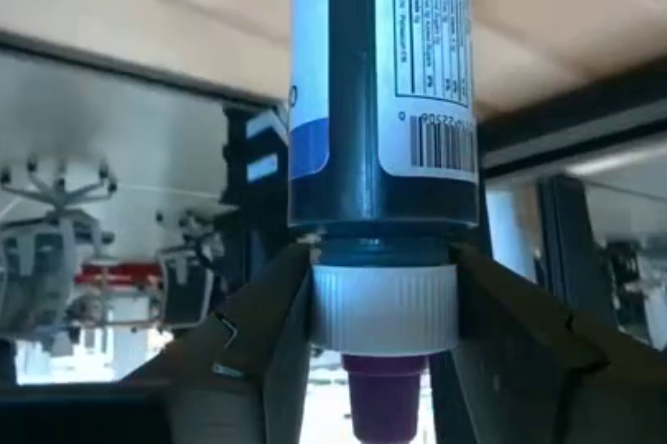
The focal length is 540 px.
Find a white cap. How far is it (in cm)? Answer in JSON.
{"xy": [386, 308], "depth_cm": 8.3}
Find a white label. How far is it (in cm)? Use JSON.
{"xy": [427, 120], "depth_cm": 8.5}
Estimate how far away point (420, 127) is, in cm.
8.4
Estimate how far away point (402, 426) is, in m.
0.09
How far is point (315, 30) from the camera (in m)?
0.09
